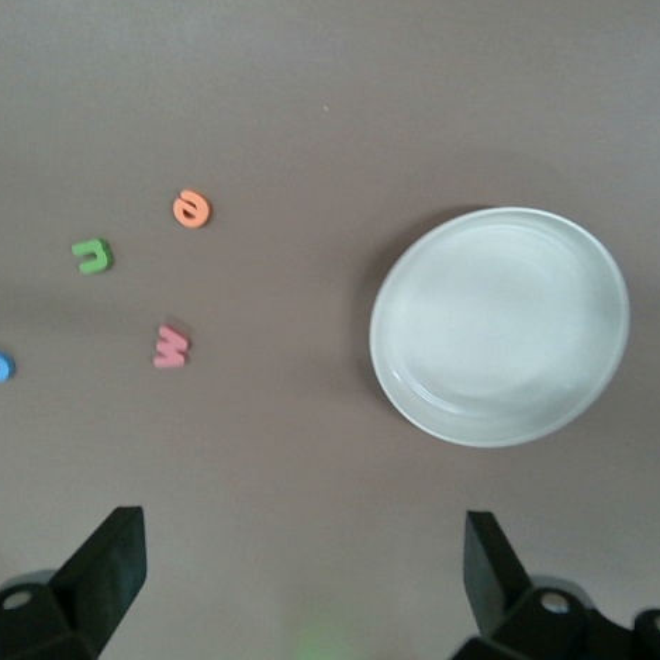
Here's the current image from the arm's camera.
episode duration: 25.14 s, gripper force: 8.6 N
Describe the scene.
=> A round white dish rests on a plain grey-brown surface, with a few small colourful pieces, some shaped like letters, scattered to its left. Two dark gripper fingers reach in from the bottom corners.
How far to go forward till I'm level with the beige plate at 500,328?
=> about 279mm
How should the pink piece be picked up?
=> Pinch it gently by its opposite edges, with the fingertips close to the surface.
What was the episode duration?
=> The episode lasted 25.14 s.
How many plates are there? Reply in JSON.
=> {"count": 1}
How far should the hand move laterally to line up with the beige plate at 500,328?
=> right by 138mm
